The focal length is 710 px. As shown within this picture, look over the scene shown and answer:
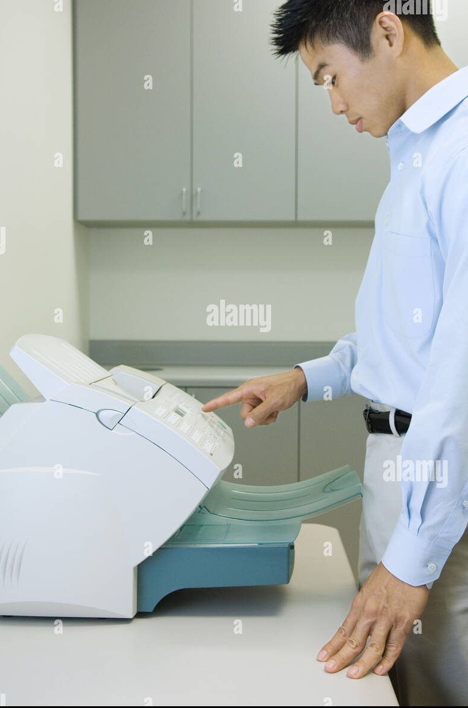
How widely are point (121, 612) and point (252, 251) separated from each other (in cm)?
230

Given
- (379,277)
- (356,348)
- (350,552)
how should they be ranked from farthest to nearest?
(350,552), (356,348), (379,277)

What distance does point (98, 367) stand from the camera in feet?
3.65

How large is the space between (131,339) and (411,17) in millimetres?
2285

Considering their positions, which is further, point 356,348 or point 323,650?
point 356,348

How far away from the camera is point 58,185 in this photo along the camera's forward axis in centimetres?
257

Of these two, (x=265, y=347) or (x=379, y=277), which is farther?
(x=265, y=347)

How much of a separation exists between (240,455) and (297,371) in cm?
144

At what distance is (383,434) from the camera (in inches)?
41.4

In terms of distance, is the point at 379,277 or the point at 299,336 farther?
the point at 299,336

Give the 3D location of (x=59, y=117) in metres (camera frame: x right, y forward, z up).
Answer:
(-0.63, 2.57, 0.86)

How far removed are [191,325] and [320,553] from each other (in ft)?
6.37

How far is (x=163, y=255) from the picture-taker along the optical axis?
122 inches

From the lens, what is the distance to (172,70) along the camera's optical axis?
2.74 meters

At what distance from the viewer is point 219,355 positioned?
307 centimetres

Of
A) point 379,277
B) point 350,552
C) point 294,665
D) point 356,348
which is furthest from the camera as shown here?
point 350,552

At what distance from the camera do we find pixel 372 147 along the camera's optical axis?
2763mm

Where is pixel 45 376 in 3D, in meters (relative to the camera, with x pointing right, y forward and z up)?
(-0.24, 0.92, -0.03)

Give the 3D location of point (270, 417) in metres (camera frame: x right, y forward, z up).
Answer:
(0.06, 1.21, -0.11)

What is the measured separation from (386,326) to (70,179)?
203 cm

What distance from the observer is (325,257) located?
121 inches

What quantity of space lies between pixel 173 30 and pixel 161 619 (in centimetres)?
238

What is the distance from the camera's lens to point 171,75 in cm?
275
